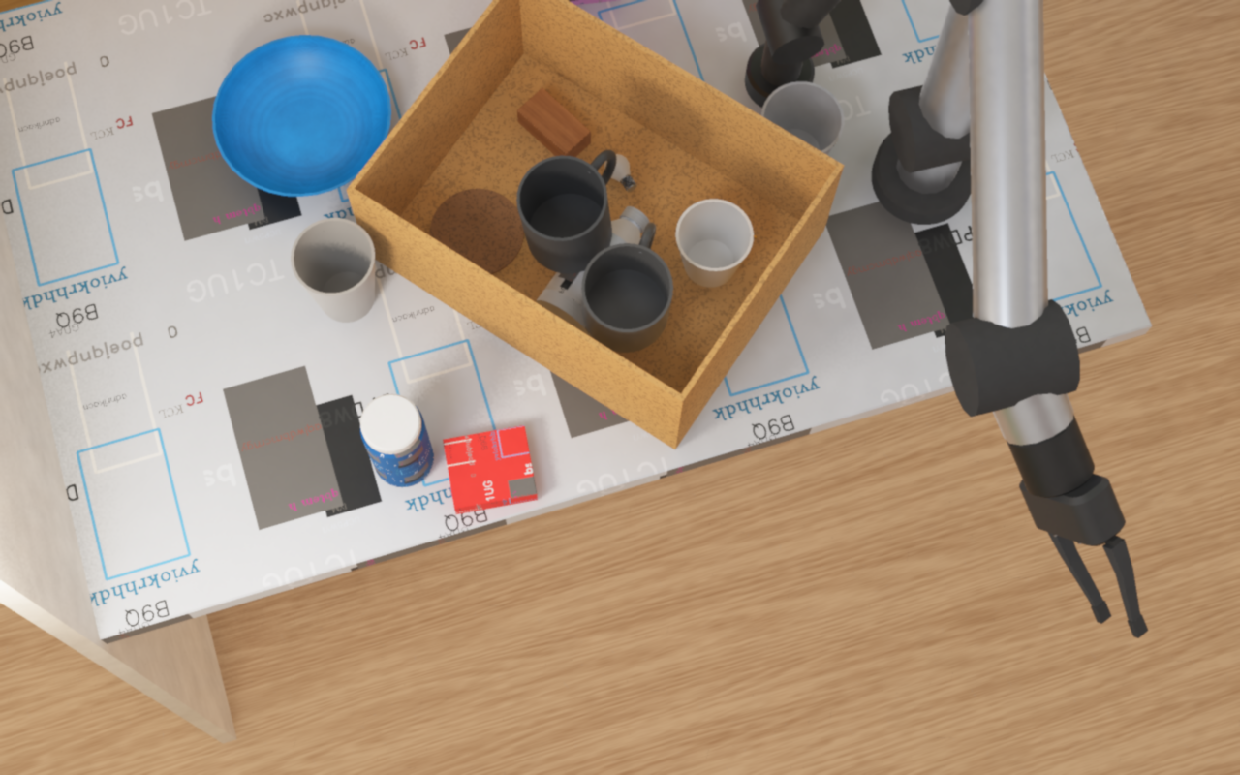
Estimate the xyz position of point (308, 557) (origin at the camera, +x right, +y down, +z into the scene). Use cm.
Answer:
(-32.1, 17.5, 188.9)

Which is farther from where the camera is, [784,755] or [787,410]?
[784,755]

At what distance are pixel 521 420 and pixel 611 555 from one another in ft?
2.44

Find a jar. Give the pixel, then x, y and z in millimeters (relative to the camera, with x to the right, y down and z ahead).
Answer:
(396,440), at (-217, 51, 1786)

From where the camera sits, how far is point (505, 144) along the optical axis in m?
2.03

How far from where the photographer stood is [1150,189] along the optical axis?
2.83m

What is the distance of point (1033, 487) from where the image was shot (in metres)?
1.64

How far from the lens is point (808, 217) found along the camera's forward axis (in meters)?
1.83

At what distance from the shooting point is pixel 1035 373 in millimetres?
1572

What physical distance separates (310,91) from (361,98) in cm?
6.1

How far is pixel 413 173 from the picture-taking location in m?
1.96

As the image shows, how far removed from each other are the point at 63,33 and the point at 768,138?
81.6cm

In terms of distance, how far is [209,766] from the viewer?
8.355ft

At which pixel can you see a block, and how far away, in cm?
(553, 125), 200.6 cm

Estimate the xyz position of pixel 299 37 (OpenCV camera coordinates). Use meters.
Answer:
(-0.353, -0.386, 2.022)

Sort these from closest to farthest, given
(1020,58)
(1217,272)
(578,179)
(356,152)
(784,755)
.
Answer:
(1020,58) → (578,179) → (356,152) → (784,755) → (1217,272)

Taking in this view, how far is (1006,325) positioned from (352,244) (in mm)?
708

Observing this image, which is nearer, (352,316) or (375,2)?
(352,316)

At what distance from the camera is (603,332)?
1832 mm
